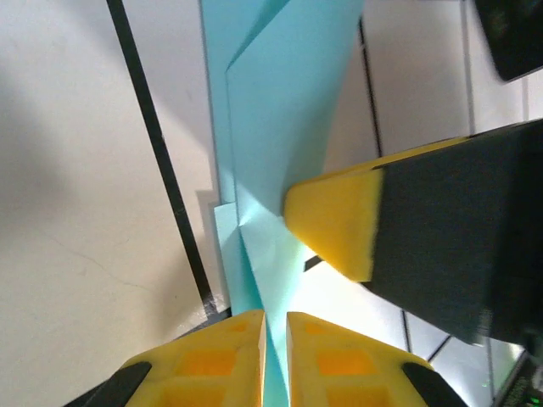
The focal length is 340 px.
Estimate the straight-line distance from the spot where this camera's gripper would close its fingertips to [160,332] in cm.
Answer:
3.4

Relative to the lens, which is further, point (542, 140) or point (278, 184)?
point (278, 184)

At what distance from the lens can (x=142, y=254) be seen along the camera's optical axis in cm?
9.4

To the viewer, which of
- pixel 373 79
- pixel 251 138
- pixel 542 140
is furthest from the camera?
pixel 373 79

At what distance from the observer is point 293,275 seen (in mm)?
129

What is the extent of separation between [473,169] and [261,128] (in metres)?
0.065

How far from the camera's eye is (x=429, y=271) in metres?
0.090

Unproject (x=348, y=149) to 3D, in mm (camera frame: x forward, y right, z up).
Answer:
(143, 33, 24)

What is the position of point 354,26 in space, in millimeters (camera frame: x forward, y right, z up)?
(140, 35, 75)

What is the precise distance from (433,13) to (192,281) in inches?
7.21

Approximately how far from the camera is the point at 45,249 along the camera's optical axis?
0.080m

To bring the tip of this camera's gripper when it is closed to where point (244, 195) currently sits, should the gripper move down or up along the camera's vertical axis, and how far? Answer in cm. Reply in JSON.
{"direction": "up", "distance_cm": 3.8}

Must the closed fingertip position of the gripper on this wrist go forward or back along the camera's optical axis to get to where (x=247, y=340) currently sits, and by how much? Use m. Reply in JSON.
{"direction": "back", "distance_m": 0.020}

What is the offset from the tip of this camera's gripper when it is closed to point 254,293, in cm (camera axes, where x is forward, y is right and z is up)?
(2.5, -0.7, 0.3)

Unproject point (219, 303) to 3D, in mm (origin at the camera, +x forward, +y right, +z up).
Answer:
(110, -17, -32)

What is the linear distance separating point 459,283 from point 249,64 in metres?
0.091

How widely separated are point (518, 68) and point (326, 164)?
0.072 m

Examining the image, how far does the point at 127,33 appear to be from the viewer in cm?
8.8

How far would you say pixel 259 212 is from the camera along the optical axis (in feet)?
0.385

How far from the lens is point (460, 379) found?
22.9 centimetres

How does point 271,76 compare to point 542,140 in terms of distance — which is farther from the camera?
point 271,76

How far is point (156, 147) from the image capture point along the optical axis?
0.310 feet

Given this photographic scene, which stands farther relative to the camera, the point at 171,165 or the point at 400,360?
the point at 171,165

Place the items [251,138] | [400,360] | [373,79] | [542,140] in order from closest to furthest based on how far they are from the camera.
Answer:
[400,360] → [542,140] → [251,138] → [373,79]

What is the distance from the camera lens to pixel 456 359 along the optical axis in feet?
0.731

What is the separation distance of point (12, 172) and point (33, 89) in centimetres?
2.0

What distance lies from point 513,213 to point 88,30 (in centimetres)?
11.7
